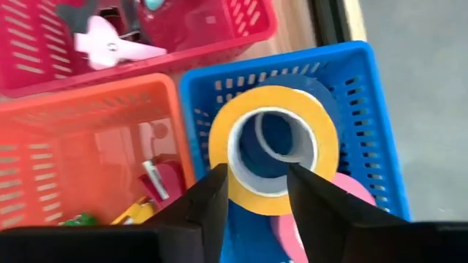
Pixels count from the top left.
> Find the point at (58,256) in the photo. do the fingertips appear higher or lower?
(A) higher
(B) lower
A
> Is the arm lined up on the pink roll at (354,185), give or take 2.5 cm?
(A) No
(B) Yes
A
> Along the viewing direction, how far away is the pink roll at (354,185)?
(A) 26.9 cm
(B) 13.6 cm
B
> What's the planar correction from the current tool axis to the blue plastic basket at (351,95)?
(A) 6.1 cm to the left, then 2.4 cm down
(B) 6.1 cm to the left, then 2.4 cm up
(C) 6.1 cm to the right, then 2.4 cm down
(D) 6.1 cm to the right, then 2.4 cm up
D
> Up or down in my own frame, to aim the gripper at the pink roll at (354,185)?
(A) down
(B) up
A
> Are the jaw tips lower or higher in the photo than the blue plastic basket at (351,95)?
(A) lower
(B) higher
A
